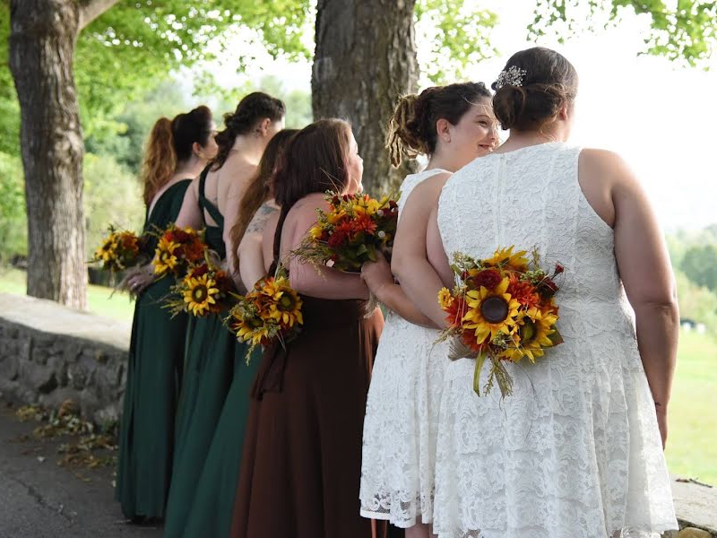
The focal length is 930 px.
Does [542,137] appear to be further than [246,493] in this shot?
No

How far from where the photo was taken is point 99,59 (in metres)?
18.2

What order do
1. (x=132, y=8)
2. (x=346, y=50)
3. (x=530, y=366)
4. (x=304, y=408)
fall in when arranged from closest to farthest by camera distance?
(x=530, y=366) < (x=304, y=408) < (x=346, y=50) < (x=132, y=8)

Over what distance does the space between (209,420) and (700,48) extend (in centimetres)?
675

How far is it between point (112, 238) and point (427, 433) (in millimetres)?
3144

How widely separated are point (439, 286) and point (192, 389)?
2.33 m

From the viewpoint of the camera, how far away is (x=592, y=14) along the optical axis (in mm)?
8577

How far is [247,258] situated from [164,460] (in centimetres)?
156

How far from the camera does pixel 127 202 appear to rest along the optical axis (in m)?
46.3

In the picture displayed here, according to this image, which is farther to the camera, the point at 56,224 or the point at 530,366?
the point at 56,224

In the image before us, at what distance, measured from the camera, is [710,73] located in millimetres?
9613

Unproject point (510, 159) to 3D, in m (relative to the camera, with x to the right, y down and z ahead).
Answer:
(0.44, -0.32, 2.70)

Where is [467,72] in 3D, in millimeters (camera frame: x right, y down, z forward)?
(1619, -2925, 13855)

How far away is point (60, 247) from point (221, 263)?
768 cm

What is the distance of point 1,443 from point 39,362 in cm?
129

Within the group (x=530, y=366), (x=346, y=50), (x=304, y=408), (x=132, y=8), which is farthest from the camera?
(x=132, y=8)

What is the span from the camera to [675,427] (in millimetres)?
18499

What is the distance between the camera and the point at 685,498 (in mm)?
3759

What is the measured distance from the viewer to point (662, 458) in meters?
2.61

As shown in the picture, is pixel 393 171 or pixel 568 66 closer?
pixel 568 66

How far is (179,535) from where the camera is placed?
434 cm

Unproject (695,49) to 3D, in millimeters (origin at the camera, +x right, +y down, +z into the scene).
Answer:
(3293, -2139, 9076)

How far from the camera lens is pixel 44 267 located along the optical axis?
11953mm
